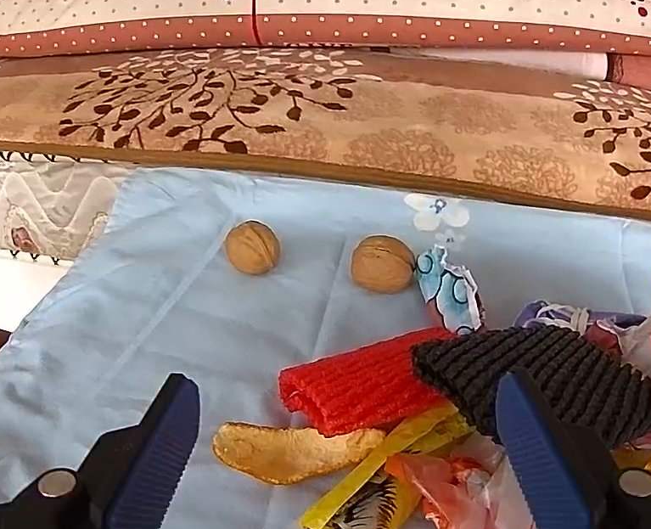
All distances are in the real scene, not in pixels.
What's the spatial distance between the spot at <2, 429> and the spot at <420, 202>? About 31.2cm
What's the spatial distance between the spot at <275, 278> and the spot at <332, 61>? About 42.0cm
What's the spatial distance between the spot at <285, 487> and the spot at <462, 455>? About 7.8cm
